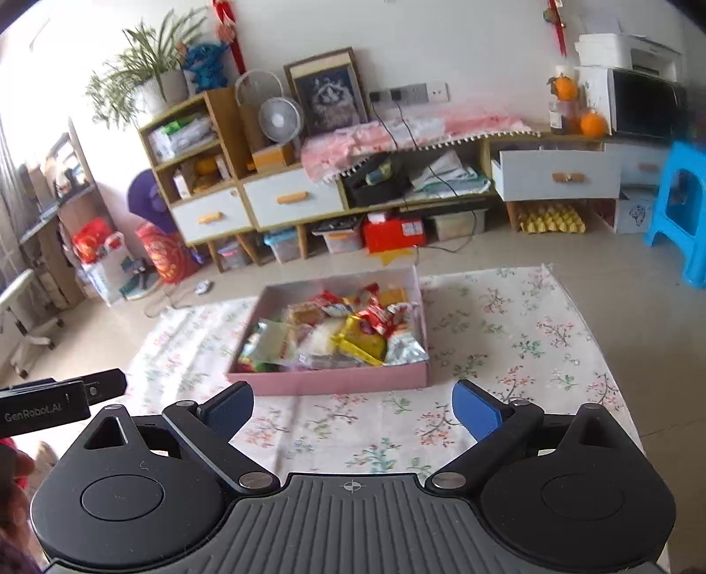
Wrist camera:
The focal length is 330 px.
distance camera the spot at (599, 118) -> The spot at (599, 118) sits about 30.5in away.
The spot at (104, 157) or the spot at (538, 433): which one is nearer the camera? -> The spot at (538, 433).
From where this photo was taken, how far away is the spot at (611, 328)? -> I'd estimate 27.8in.
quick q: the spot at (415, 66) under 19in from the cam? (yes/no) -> No
